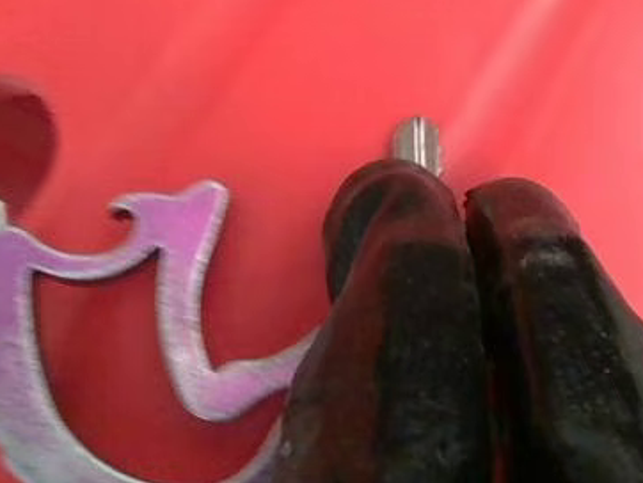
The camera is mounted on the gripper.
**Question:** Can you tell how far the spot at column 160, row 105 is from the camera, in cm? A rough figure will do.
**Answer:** 12

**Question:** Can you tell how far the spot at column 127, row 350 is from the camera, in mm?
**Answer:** 107

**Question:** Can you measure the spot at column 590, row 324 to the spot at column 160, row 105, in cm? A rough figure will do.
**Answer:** 8

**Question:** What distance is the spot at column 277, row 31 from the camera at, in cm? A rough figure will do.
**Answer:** 12

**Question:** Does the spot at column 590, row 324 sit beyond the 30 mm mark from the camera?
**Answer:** yes

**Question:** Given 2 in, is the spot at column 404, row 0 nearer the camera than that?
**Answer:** no

